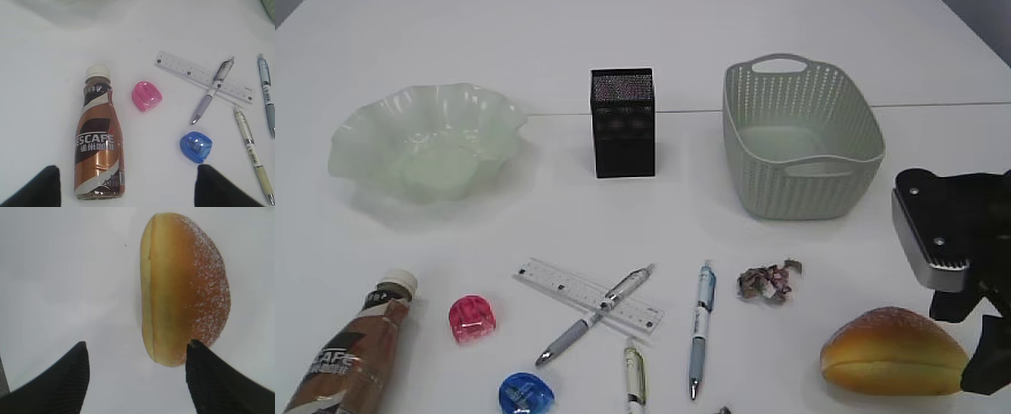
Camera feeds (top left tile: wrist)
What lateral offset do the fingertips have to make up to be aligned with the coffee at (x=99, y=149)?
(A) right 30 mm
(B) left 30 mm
B
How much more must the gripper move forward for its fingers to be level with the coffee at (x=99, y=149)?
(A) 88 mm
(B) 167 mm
B
